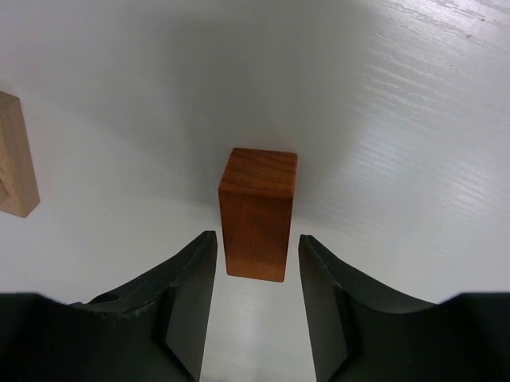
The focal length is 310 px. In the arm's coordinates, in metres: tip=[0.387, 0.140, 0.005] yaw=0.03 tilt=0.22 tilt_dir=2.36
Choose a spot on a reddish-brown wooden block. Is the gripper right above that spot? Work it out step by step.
Reddish-brown wooden block: pixel (256, 191)
Spot straight below the gripper: (254, 240)
Gap right in the image ≈ 0.002 m
Gap up in the image ≈ 0.036 m
Image right, in the arm's axes = (cos(yaw), sin(yaw)) = (cos(0.03), sin(0.03)) = (1.000, 0.030)
Image up, in the arm's axes = (-sin(yaw), cos(yaw)) = (-0.030, 1.000)
Move = gap right × image right + gap up × image up = 0.002 × (1.000, 0.030) + 0.036 × (-0.030, 1.000) = (0.001, 0.036) m
New position = tip + move = (0.387, 0.140) + (0.001, 0.036) = (0.388, 0.176) m
Distance to move = √(0.001² + 0.036²) = 0.036 m
Lined up (within 0.02 m)? 0.036 ≥ 0.02, so no
